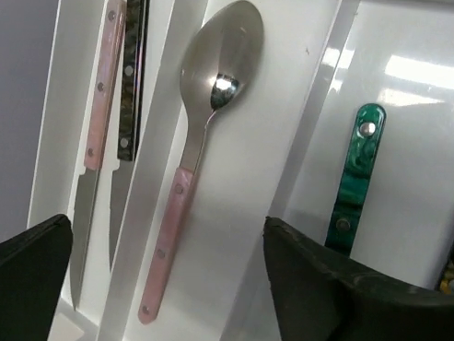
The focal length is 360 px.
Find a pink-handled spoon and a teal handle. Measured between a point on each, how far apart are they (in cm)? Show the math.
Pink-handled spoon: pixel (199, 143), depth ≈ 21.2 cm
Teal handle: pixel (356, 180), depth ≈ 16.8 cm
Gap across the image ≈ 7.4 cm
Depth gap = 21.2 - 16.8 = 4.4 cm
Straight-line distance = √(gap across the image² + depth gap²) = √(7.4² + 4.4²) = 8.6 cm
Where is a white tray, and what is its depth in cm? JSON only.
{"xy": [311, 134], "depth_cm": 18.1}
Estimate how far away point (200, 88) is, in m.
0.21
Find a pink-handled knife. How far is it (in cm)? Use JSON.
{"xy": [98, 143], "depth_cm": 25.6}
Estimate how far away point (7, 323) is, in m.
0.10
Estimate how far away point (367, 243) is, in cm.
17.5
